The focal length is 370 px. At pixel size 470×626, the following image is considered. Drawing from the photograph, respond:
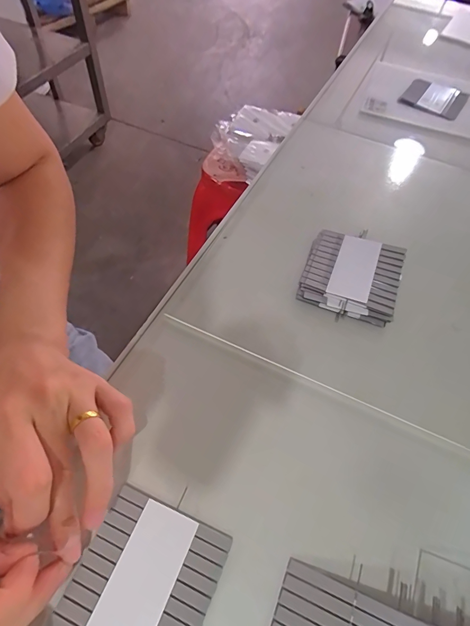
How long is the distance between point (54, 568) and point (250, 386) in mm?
160

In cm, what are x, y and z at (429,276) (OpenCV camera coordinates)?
(22.7, -4.2, 43.1)

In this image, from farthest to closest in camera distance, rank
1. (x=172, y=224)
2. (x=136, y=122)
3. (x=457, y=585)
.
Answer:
(x=136, y=122) → (x=172, y=224) → (x=457, y=585)

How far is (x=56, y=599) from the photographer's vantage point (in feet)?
0.673

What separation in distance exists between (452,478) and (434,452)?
0.063 feet

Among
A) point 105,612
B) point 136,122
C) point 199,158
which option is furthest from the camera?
point 136,122

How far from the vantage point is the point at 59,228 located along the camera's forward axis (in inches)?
13.13

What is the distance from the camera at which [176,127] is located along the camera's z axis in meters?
1.820

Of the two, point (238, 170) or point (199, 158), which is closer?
point (238, 170)

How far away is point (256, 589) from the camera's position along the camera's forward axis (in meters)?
0.215

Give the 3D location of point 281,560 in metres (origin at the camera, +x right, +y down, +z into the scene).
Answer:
(0.028, 0.151, 0.224)

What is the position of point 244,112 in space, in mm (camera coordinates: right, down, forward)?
(24, -495, 911)

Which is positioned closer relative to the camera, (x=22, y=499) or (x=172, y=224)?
(x=22, y=499)

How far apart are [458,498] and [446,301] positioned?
263mm

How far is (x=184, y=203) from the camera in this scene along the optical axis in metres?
1.479

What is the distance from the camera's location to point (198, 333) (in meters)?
0.306

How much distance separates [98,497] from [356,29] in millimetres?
1319

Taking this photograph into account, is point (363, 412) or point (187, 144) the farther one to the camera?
point (187, 144)

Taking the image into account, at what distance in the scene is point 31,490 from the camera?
0.183 m

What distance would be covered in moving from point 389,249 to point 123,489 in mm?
300

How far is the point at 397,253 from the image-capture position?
13.61 inches

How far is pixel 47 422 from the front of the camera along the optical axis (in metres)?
0.207

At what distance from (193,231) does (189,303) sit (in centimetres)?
74.0
